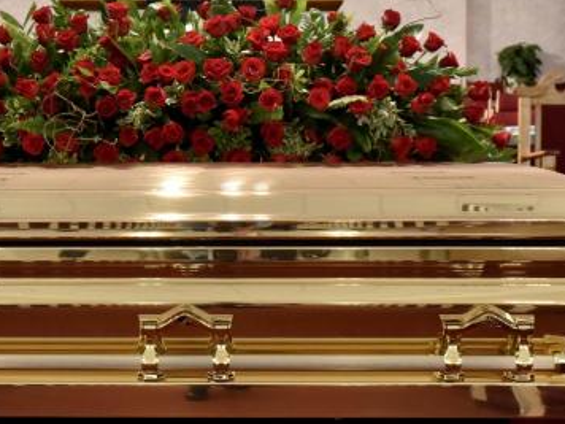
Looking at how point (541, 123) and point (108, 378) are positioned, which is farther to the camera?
point (541, 123)

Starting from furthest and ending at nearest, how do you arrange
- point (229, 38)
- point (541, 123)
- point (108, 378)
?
point (541, 123) > point (229, 38) > point (108, 378)

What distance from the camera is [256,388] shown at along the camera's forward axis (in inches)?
74.7

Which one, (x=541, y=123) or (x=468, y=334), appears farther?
(x=541, y=123)

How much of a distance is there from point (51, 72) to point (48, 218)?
0.59 metres

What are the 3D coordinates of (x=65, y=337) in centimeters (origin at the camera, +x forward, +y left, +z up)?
(191, 39, -22)

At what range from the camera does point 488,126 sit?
254 cm

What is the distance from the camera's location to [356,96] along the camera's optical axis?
233cm

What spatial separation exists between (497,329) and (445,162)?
0.53 metres

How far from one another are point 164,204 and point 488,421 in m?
0.80

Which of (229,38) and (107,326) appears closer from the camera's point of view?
(107,326)

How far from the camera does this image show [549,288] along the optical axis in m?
1.94

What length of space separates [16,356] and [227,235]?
17.3 inches

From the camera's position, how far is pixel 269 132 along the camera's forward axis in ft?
7.56

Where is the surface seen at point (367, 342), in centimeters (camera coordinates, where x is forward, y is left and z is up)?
(193, -15, -23)

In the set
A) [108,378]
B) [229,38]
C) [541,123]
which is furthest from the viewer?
[541,123]

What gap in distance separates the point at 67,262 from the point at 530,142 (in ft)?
17.2

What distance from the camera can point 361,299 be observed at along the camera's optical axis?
1.89 metres

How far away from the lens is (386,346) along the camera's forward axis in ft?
6.36

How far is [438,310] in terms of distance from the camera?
191 centimetres

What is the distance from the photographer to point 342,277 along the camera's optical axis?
1923 millimetres

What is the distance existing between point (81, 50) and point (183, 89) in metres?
0.28

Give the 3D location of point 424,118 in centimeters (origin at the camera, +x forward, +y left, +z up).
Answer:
(242, -31, 21)
